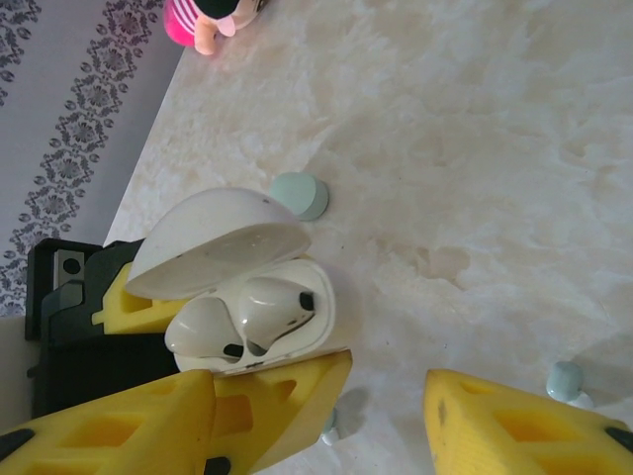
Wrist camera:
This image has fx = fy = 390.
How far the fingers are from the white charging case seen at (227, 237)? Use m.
0.044 m
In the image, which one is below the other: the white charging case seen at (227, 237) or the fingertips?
the fingertips
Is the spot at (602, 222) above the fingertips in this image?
yes
